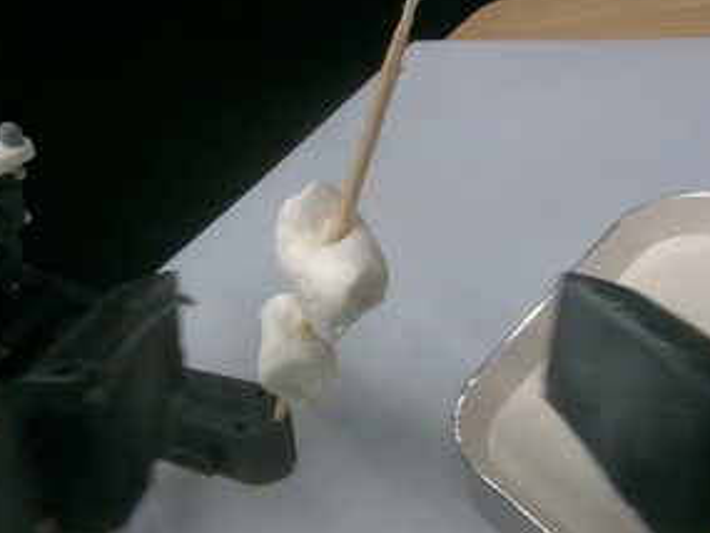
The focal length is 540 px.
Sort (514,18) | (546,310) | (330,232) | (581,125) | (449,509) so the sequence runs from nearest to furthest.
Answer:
(330,232)
(449,509)
(546,310)
(581,125)
(514,18)

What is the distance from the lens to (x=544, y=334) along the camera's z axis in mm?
232

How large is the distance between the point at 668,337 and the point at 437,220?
0.256 meters

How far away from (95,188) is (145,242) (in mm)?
149

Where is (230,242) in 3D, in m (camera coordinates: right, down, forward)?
(-0.104, -0.019, 0.441)

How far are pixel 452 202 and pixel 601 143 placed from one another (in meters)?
0.086

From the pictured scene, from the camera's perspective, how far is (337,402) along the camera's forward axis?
0.274m

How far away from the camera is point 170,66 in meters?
1.018

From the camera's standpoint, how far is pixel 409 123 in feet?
1.409

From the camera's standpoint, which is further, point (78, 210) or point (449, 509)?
point (78, 210)

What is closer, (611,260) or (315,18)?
(611,260)

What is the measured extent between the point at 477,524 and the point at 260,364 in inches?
4.99

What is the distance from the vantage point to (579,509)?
189 mm

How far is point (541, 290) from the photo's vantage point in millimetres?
262

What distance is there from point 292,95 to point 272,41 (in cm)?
11.7

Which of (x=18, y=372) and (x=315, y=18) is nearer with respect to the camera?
(x=18, y=372)

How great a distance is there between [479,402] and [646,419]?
14.4 centimetres

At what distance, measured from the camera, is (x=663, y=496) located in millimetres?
78

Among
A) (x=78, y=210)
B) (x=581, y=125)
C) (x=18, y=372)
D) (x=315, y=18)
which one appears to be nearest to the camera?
(x=18, y=372)

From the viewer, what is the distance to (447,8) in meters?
1.298

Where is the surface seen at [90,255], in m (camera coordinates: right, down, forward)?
(-0.539, -0.023, 1.059)

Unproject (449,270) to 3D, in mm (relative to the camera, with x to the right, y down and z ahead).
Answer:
(51, 2, 300)

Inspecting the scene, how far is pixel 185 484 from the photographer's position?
28.4cm
